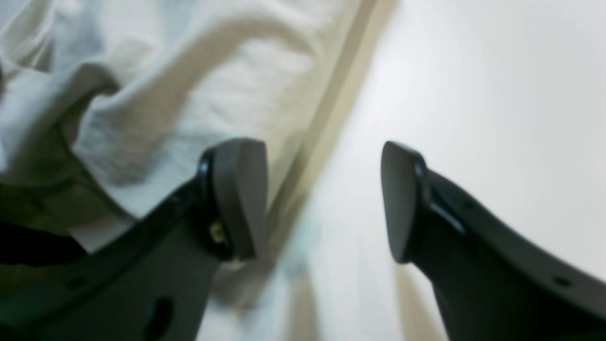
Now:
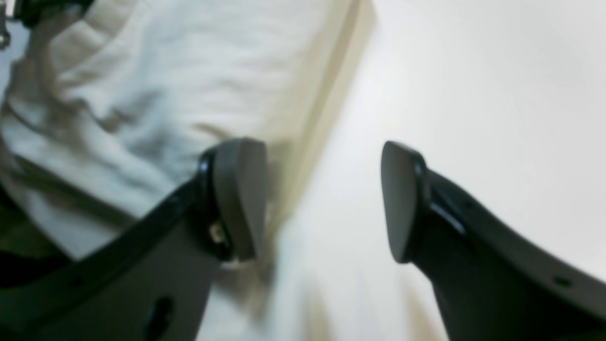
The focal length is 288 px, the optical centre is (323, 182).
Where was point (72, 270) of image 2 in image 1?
on the gripper
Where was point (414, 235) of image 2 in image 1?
on the gripper
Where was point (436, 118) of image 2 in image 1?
[525, 158]
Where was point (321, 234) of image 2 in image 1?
[378, 285]
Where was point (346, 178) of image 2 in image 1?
hidden
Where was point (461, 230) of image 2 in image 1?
on the gripper
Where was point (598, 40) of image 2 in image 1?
out of view
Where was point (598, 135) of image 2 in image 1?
out of view
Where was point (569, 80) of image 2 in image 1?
out of view
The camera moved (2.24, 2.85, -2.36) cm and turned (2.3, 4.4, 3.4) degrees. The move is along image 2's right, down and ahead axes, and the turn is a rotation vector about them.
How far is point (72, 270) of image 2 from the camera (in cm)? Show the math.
Same point in image 1: it moves with the camera, so can't triangulate
Estimated depth ≈ 5.5 cm
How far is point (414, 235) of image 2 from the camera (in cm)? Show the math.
Same point in image 1: it moves with the camera, so can't triangulate
Estimated depth ≈ 8.4 cm
